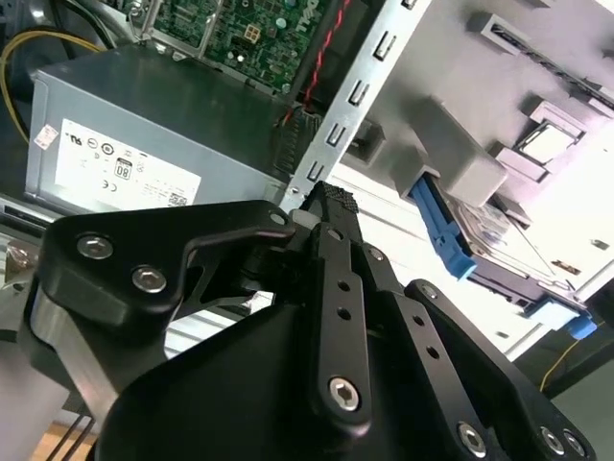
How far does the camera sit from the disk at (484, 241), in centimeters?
26.1 centimeters.

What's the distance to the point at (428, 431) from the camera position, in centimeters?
I'd say 6.7 centimeters.

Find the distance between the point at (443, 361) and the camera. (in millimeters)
Looks like 82 millimeters.

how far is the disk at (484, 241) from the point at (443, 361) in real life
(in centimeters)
Around 20.3 centimeters.

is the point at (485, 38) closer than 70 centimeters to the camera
Yes.

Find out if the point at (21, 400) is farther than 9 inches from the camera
Yes.

